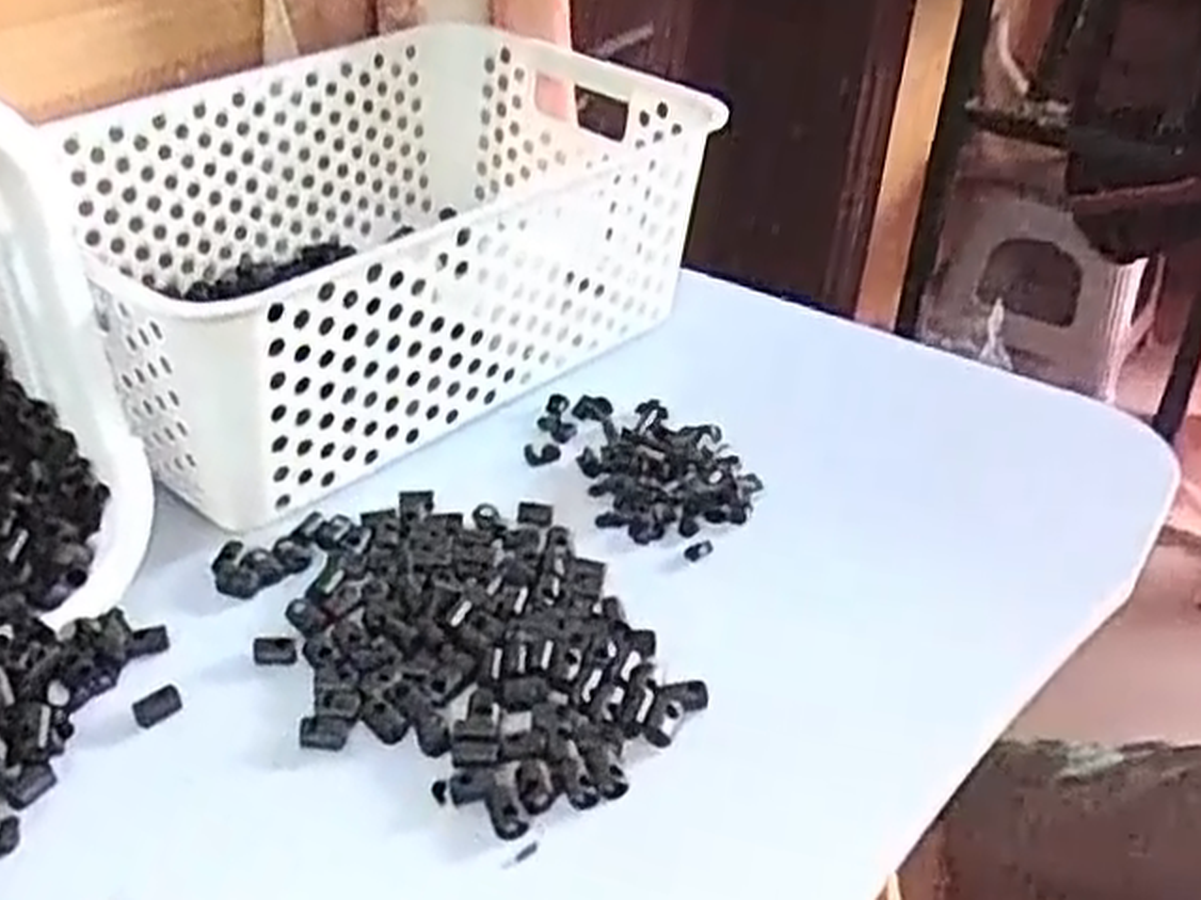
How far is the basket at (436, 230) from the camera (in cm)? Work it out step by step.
Edges: (91, 295), (729, 114)
Actual size ≈ 31.6 cm
Apparent size = √((729 - 91)² + (295 - 114)²) = 663 px
Focal length ≈ 1260 px
Distance from the camera = focal length · actual size / apparent size = 1260 · 31.6 / 663 = 60.1 cm
